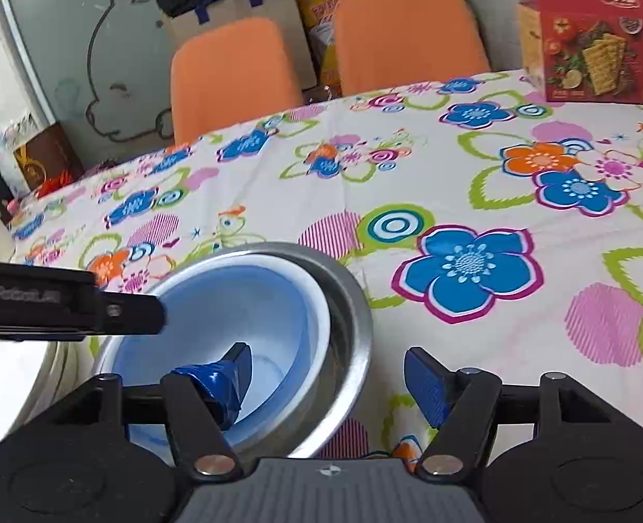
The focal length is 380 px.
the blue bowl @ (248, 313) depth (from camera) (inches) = 7
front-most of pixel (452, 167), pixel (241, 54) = pixel (452, 167)
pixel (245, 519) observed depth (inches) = 2
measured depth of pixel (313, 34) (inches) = 45
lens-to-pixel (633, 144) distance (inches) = 11
